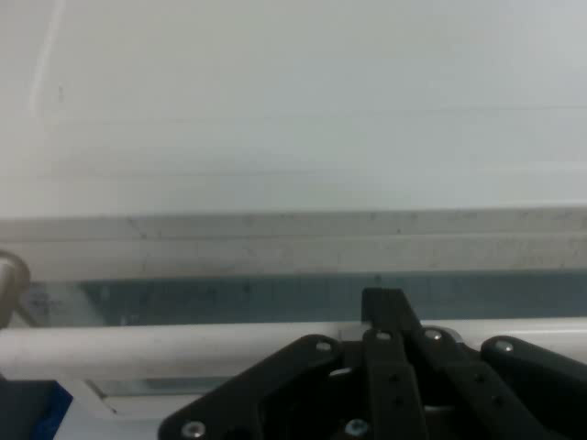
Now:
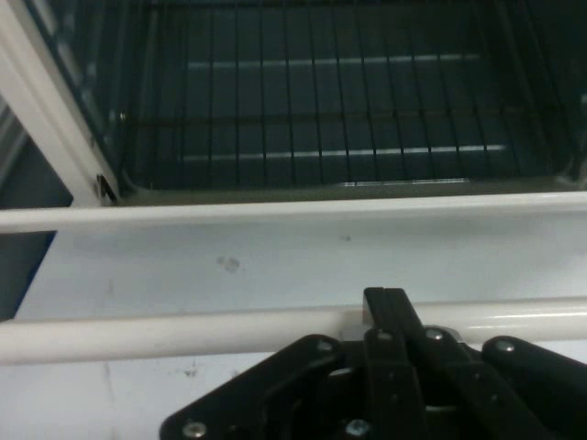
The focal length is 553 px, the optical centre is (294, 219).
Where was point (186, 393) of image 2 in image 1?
out of view
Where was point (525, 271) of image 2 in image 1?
out of view
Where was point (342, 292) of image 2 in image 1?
out of view
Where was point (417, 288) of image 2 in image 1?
out of view
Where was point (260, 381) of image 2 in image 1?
on the gripper
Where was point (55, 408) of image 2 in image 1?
out of view
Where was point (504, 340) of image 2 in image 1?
on the gripper
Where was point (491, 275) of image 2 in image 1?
out of view
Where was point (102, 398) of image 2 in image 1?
out of view
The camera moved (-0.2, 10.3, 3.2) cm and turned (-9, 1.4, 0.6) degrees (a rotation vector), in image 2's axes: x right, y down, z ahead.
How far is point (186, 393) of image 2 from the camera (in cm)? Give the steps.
Same point in image 1: out of view, so can't triangulate
Depth by eye ≈ 39.2 cm
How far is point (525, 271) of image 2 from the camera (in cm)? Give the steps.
Same point in image 1: out of view, so can't triangulate
Depth by eye ≈ 42.6 cm
